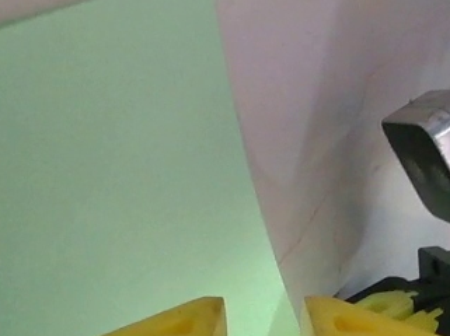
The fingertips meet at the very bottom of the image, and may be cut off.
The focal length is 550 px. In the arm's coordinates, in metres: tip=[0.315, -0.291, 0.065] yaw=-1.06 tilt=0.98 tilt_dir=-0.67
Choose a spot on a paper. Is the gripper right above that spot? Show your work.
Paper: at (30, 205)
Going straight down, the gripper lands at: (88, 262)
Gap right in the picture ≈ -0.013 m
Gap up in the picture ≈ 0.016 m
Picture right, in the arm's axes = (cos(yaw), sin(yaw)) = (cos(-1.06), sin(-1.06)) = (0.489, -0.872)
Picture up, in the arm's axes = (-sin(yaw), cos(yaw)) = (0.872, 0.489)
Move = gap right × picture right + gap up × picture up = -0.013 × (0.489, -0.872) + 0.016 × (0.872, 0.489) = (0.008, 0.019) m
Target = tip + move = (0.315, -0.291) + (0.008, 0.019) = (0.323, -0.272) m
Distance to move = √(0.008² + 0.019²) = 0.021 m
Lined up (within 0.02 m)? 0.021 ≥ 0.02, so no
